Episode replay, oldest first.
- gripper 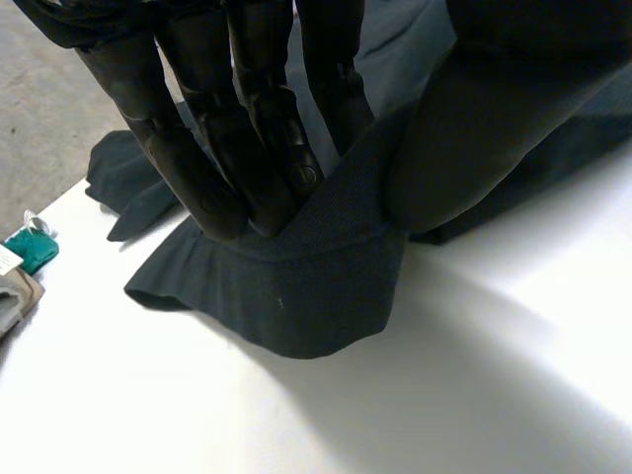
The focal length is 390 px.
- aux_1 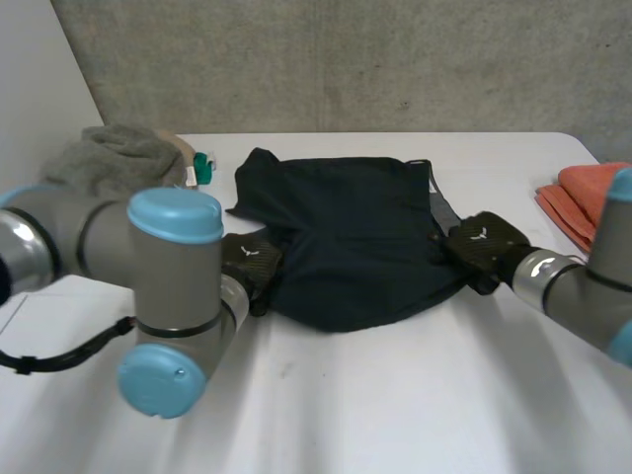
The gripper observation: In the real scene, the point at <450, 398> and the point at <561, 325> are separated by 5.3 cm, point to point.
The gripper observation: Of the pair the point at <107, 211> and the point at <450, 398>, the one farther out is the point at <107, 211>.
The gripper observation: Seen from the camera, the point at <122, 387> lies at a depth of 22.6 cm.
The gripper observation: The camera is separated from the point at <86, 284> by 32.6 cm.
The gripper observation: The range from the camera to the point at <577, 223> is 18.1 cm.
